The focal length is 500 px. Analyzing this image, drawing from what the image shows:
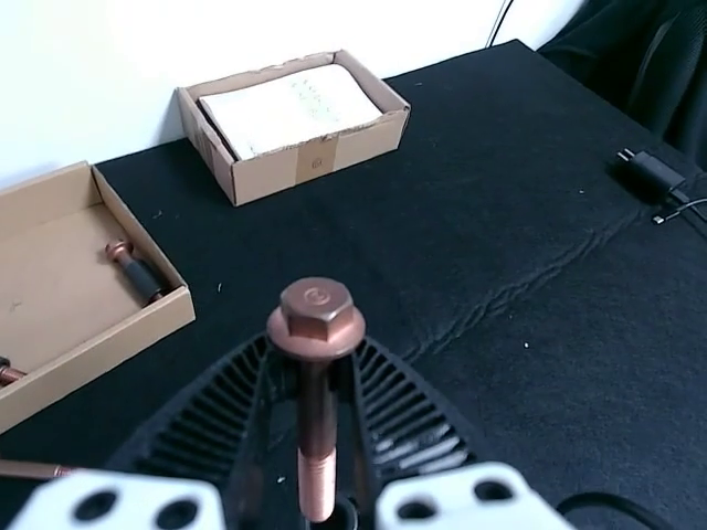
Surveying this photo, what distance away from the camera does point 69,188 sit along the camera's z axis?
14.69 inches

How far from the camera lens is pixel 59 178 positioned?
365 mm

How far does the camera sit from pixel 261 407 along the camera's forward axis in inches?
3.95

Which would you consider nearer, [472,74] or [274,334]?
[274,334]

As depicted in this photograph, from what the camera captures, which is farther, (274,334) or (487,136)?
(487,136)

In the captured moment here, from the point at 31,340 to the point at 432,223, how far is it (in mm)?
310

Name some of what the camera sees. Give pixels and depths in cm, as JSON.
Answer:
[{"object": "black desk", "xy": [530, 221], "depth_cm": 45.2}]

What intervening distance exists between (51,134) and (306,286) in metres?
0.37

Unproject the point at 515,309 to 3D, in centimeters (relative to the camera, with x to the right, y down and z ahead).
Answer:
(13.4, 3.9, 39.4)

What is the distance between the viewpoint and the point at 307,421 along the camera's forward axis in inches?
5.08

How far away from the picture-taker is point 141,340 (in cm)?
32.4

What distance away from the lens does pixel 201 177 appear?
42.2 centimetres

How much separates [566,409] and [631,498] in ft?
0.22

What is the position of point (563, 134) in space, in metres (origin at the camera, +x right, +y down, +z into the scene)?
(0.231, -0.132, 0.532)

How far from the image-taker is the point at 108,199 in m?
0.38

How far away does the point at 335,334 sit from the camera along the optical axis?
0.11 m

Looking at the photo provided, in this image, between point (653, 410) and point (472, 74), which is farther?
point (472, 74)

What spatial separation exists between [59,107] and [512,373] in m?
0.40
